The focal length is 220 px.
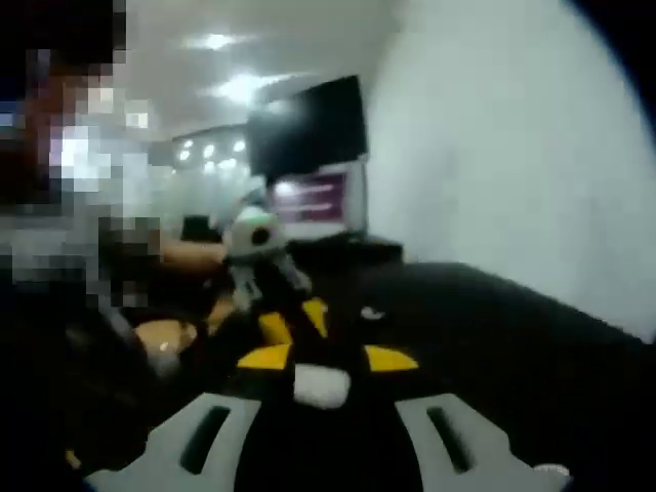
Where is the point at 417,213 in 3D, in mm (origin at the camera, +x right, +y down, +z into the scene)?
(489, -189, 1119)

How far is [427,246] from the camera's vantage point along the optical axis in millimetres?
1032

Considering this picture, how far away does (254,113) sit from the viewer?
93.0 centimetres

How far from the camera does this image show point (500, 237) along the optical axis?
51.5 cm

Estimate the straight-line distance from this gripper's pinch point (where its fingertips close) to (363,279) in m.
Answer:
0.491

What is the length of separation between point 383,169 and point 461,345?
1.550m

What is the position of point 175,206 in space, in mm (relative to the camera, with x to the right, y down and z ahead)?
(-2321, -629, 2664)

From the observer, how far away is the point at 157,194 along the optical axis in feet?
8.358

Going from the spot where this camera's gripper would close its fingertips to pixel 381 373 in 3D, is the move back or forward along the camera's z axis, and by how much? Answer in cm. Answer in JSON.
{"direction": "back", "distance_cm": 4.9}

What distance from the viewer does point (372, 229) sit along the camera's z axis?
6.748 feet

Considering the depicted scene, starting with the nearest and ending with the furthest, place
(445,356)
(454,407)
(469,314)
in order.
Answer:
(454,407)
(445,356)
(469,314)

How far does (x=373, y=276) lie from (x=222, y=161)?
3.079 m

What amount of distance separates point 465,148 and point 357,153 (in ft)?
1.355

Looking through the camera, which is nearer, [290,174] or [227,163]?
[290,174]

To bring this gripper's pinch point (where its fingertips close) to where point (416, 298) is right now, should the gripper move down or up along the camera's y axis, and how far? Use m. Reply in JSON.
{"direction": "down", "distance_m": 0.055}

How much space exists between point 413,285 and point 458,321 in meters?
0.226

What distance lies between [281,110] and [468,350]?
3.487 ft

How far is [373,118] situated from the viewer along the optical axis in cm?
158.8

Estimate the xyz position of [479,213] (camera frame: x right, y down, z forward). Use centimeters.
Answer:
(51.9, -11.8, 61.5)

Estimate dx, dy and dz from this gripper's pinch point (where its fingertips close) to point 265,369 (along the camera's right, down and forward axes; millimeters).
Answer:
(-39, -2, -45)

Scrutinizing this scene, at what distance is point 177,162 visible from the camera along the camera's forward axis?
2596mm

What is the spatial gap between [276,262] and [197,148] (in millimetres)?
3457

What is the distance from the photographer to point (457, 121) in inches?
24.53

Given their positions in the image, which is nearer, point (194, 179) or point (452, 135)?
point (452, 135)

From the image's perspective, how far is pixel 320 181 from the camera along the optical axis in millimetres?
883

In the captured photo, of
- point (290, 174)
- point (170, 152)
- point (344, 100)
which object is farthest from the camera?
point (170, 152)

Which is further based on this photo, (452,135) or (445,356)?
(452,135)
